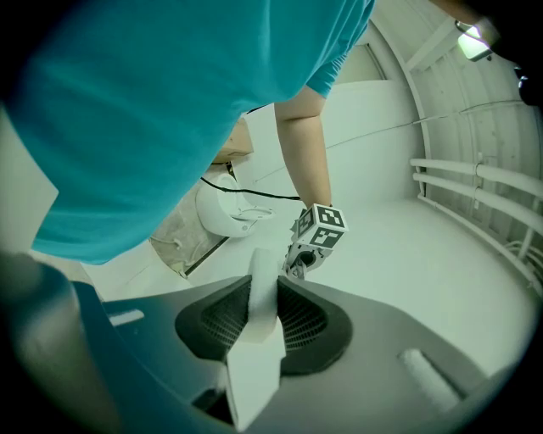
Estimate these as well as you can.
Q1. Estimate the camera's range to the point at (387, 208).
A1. Estimated at 117.1 cm.

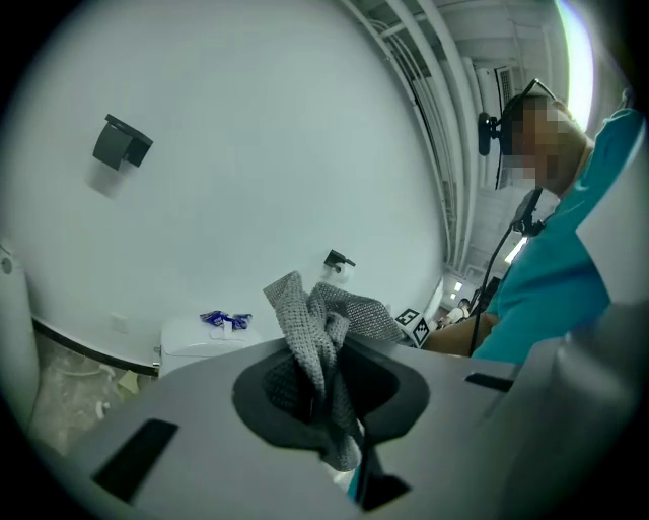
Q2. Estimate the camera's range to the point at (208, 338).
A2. Estimated at 38.3 cm.

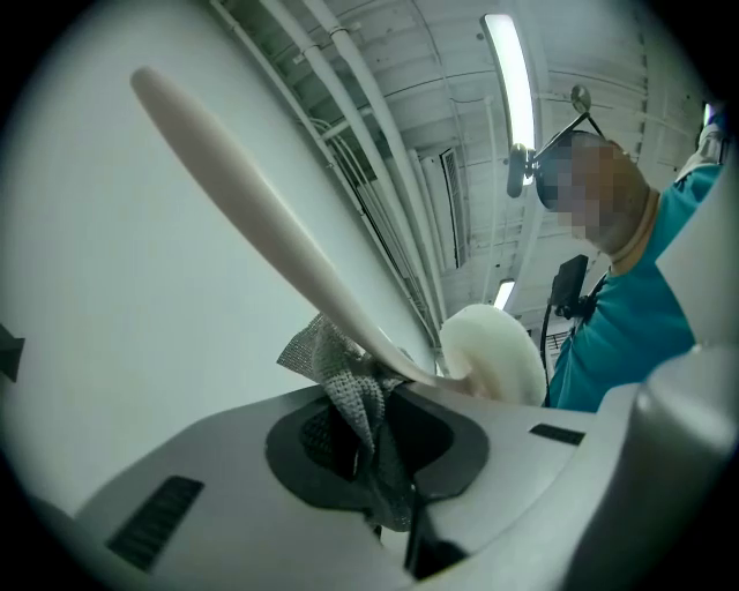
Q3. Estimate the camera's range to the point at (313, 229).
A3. Estimated at 89.6 cm.

